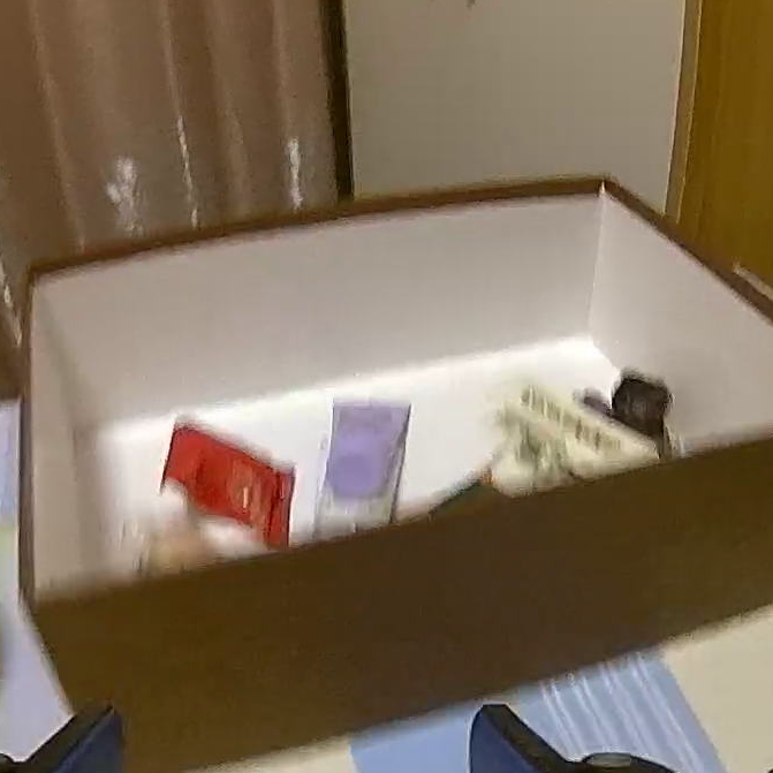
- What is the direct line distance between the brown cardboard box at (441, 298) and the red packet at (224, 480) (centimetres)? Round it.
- 18 centimetres.
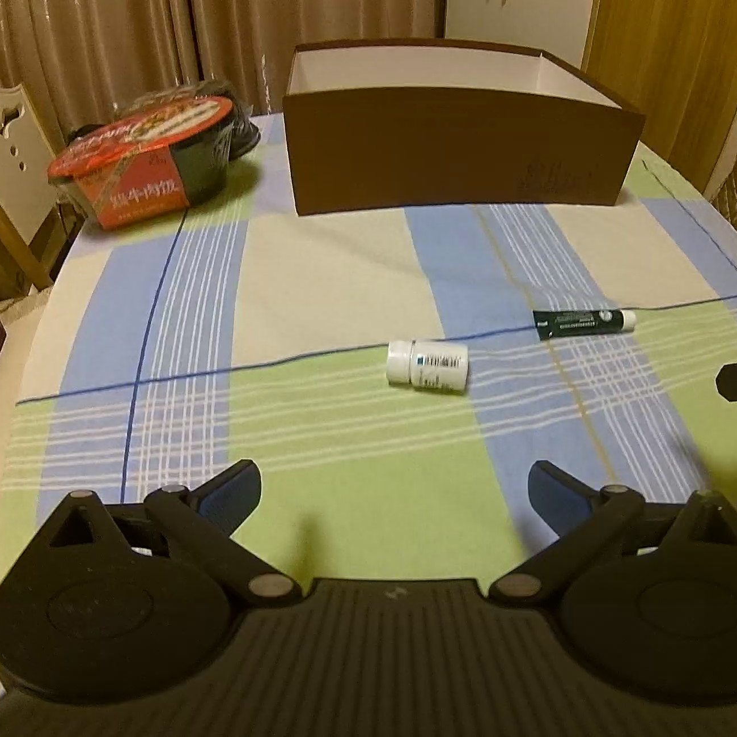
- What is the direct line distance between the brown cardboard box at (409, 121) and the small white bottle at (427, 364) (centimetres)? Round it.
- 21 centimetres.
